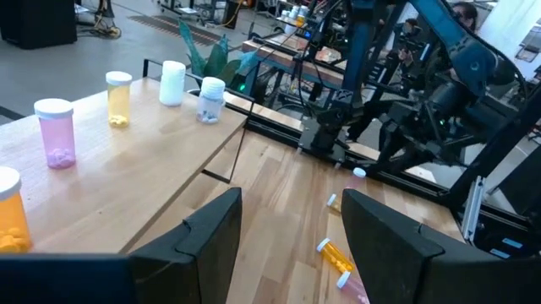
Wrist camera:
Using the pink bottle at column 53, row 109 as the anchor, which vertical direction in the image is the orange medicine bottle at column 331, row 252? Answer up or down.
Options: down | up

down

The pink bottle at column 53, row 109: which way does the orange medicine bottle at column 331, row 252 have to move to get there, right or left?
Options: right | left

left

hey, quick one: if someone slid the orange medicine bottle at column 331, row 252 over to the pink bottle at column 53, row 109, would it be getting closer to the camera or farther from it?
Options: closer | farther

closer

